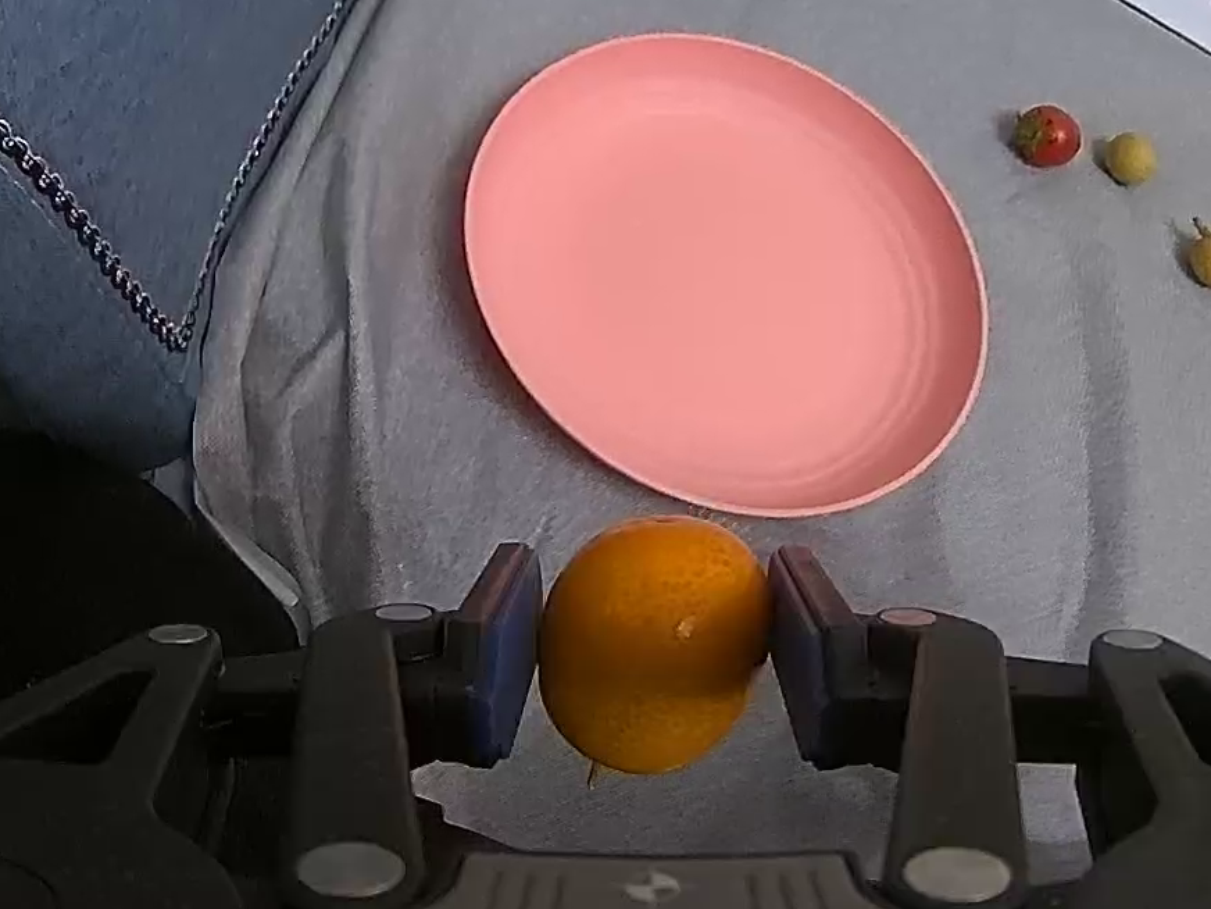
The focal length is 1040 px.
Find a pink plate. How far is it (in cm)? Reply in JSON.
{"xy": [722, 271], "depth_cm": 38.5}
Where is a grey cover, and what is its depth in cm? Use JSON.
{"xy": [1192, 471], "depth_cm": 41.0}
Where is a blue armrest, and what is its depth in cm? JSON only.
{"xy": [28, 82], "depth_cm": 19.7}
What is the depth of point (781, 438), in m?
0.359
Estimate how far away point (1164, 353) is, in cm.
43.9
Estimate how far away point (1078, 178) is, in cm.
48.3
